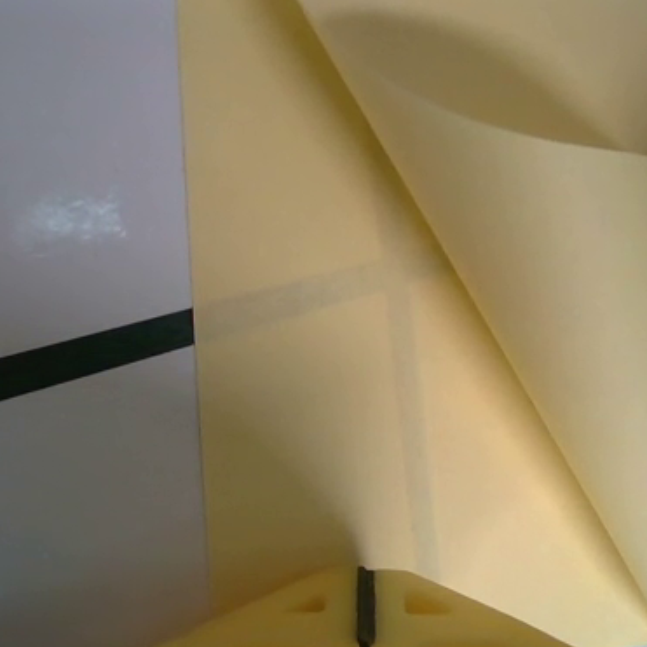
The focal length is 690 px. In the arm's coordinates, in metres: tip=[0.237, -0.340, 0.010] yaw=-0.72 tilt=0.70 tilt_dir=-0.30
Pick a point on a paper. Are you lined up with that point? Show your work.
Paper: pixel (309, 384)
Spot straight below the gripper: (354, 595)
Gap right in the image ≈ -0.007 m
Gap up in the image ≈ 0.031 m
Image right, in the arm's axes = (cos(yaw), sin(yaw)) = (cos(-0.72), sin(-0.72)) = (0.752, -0.659)
Image up, in the arm's axes = (-sin(yaw), cos(yaw)) = (0.659, 0.752)
Move = gap right × image right + gap up × image up = -0.007 × (0.752, -0.659) + 0.031 × (0.659, 0.752) = (0.015, 0.028) m
Target = tip + move = (0.237, -0.340) + (0.015, 0.028) = (0.252, -0.312) m
Distance to move = √(0.015² + 0.028²) = 0.032 m
Lined up (within 0.02 m)? 0.032 ≥ 0.02, so no
